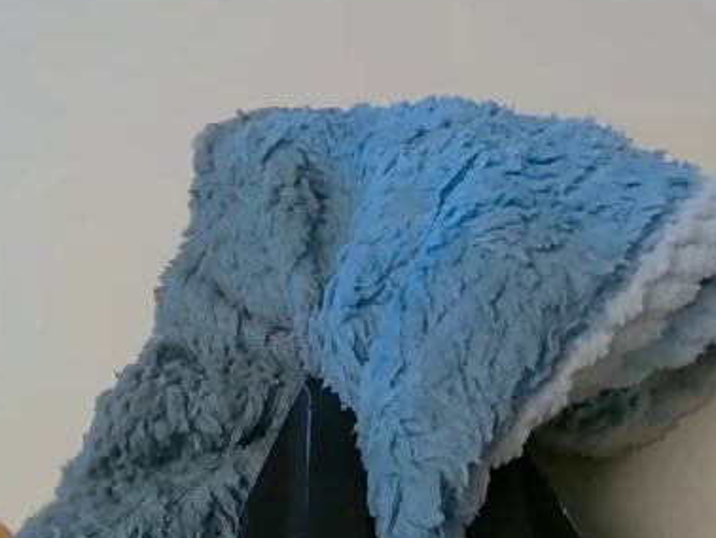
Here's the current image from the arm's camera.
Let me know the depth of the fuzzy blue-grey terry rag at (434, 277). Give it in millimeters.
about 92 mm
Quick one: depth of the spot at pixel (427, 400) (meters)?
about 0.08 m
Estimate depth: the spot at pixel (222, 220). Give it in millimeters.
about 129 mm
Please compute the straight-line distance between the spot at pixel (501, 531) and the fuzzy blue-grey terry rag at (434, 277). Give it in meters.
about 0.03 m
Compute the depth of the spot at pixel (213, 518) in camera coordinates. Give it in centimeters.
about 11 cm
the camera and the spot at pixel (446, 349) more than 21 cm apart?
no
